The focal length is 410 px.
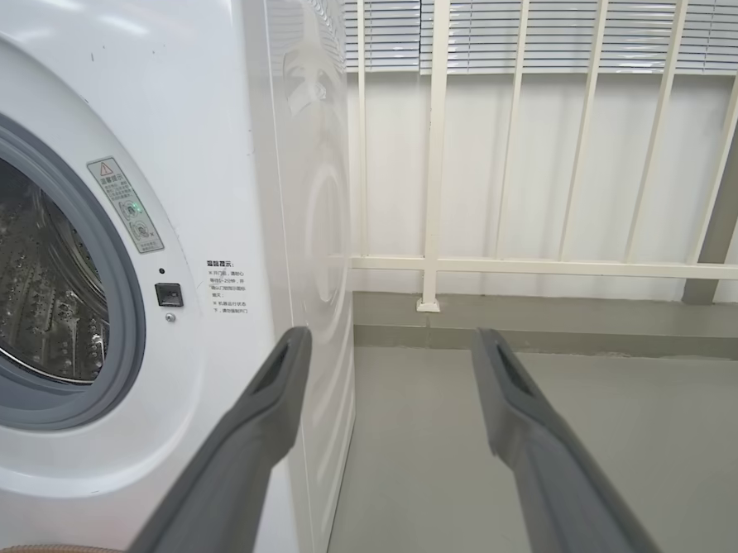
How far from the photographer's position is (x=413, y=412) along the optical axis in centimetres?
95.9

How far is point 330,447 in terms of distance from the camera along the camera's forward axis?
60.5 cm

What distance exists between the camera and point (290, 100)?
0.380 m

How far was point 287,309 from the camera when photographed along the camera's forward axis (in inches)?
15.16

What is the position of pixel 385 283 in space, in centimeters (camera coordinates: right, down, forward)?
(5.9, 2.5, 146.7)

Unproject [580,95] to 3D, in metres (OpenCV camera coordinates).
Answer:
(0.625, -0.536, 1.217)

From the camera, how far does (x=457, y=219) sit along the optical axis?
1.387 meters

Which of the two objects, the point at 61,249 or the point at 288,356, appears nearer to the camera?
the point at 288,356

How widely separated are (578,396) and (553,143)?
2.513 feet

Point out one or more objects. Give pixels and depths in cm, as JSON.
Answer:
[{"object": "cream railing", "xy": [593, 267], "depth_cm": 128.1}]

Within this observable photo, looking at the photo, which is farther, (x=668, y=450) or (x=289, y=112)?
(x=668, y=450)

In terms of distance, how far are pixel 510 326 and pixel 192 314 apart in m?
1.049

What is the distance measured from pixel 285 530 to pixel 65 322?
1.790ft

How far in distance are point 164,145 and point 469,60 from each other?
42.69 inches

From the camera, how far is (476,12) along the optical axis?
112.5 centimetres

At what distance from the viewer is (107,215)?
0.358 metres

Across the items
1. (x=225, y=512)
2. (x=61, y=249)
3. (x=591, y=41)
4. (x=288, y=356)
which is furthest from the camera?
(x=591, y=41)

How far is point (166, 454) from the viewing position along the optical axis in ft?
1.336
